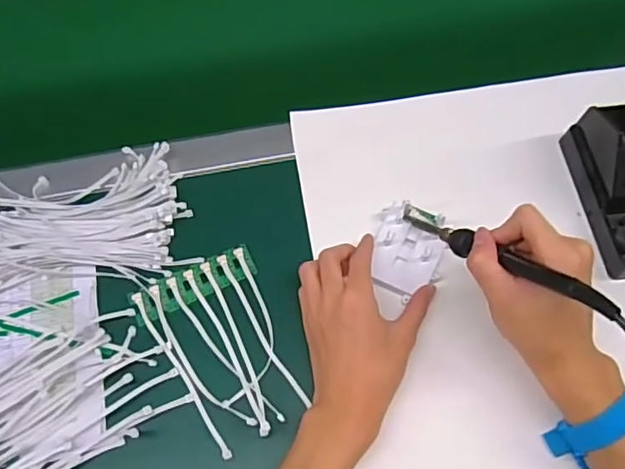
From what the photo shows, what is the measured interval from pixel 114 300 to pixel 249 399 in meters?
0.15

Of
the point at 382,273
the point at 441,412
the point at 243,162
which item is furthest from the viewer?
the point at 243,162

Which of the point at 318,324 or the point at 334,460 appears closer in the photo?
the point at 334,460

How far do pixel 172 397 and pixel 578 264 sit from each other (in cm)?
32.0

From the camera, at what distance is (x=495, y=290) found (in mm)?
400

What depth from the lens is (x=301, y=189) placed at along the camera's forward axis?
54.4 centimetres

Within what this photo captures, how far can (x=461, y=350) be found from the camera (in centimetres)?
46.6

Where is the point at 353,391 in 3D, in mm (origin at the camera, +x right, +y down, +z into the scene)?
(30, 115, 411)

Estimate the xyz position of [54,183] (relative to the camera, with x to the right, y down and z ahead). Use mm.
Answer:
(-253, -49, 552)

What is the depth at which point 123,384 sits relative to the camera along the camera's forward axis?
0.45m

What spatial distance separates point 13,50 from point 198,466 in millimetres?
863

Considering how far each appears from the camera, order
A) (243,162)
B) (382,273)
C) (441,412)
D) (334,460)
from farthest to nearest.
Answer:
(243,162) > (382,273) > (441,412) > (334,460)

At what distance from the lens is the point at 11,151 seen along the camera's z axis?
1.10m

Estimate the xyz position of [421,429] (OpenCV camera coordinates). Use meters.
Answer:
(0.084, 0.152, 0.437)

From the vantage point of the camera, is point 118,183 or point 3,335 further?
point 118,183

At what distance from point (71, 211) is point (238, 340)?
0.20 metres

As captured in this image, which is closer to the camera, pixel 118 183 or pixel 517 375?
pixel 517 375

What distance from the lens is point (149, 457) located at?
1.439 ft

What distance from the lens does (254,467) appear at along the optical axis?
0.43 metres

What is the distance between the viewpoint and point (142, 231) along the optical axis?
0.51 m

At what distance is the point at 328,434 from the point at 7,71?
36.94 inches

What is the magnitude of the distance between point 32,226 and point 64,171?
0.236 feet

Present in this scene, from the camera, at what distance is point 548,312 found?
0.39m
